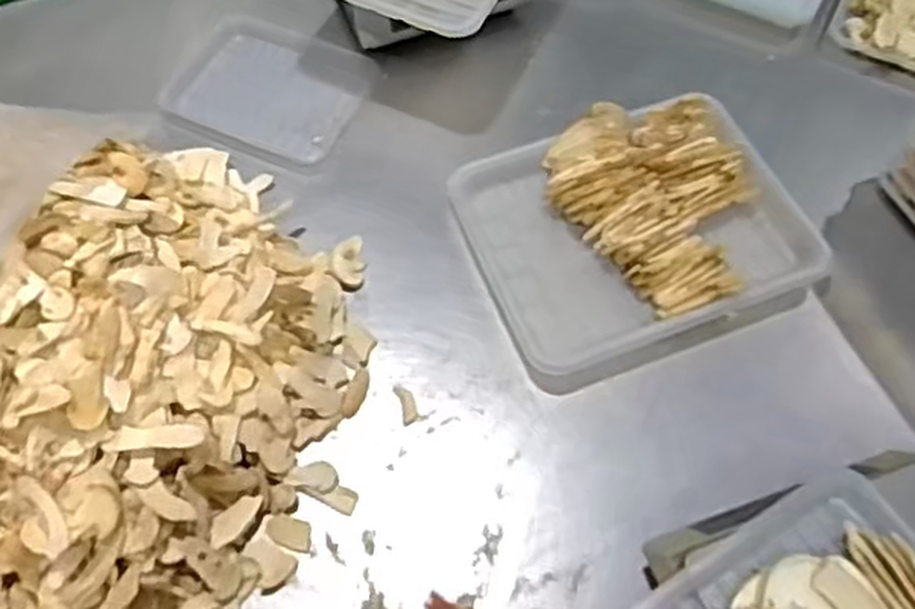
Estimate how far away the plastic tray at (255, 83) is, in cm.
85.3
